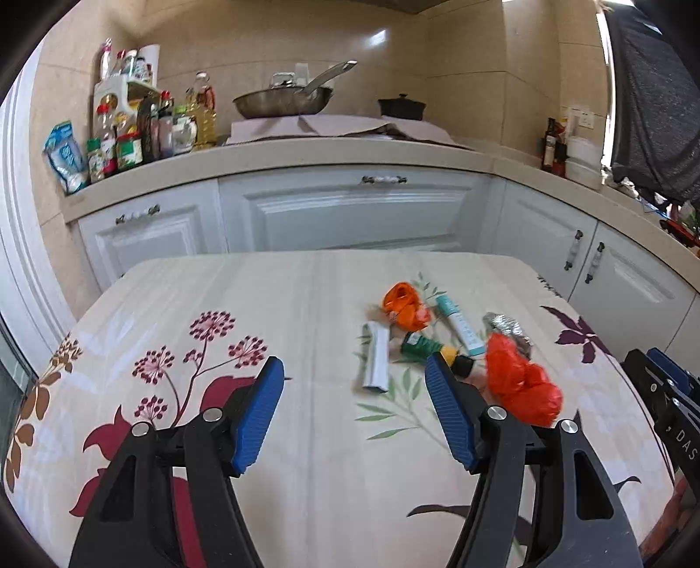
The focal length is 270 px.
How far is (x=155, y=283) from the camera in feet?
1.124

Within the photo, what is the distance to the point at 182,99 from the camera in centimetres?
62.1

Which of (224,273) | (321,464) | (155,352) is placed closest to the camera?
(321,464)

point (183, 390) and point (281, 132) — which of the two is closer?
point (183, 390)

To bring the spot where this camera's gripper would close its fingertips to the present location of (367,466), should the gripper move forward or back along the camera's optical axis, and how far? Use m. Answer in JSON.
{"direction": "forward", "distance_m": 0.029}

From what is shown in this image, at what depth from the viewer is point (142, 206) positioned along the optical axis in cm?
42.3

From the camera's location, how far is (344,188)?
2.000ft

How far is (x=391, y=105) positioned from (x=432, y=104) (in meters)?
0.415

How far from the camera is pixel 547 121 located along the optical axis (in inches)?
26.94

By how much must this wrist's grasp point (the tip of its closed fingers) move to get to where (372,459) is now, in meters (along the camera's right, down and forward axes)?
(0.014, 0.083, 0.034)

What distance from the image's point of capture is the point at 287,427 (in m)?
0.183

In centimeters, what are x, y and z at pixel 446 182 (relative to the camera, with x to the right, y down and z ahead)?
(26.6, -32.2, 69.8)

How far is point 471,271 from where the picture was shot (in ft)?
1.305

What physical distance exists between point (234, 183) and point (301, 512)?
0.578 metres

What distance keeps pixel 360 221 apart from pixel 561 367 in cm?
56.4

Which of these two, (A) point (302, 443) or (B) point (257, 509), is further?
(A) point (302, 443)

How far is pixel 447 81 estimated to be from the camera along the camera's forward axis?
0.874 m

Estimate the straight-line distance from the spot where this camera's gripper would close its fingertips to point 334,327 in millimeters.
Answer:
154

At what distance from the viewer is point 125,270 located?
472mm

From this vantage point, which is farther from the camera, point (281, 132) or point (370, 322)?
point (281, 132)

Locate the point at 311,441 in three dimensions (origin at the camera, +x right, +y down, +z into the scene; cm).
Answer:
(-3.1, 10.9, 17.4)

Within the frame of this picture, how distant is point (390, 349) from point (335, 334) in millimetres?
59

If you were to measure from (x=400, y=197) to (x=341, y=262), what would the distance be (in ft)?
1.225

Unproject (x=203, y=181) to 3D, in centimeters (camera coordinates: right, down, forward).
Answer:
(-31.5, -23.5, 46.5)

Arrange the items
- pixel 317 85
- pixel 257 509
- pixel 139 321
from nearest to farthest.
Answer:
pixel 257 509 → pixel 139 321 → pixel 317 85

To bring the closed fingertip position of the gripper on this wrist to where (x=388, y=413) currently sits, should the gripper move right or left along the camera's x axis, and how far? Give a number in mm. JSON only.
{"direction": "right", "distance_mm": 28}

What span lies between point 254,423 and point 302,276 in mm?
298
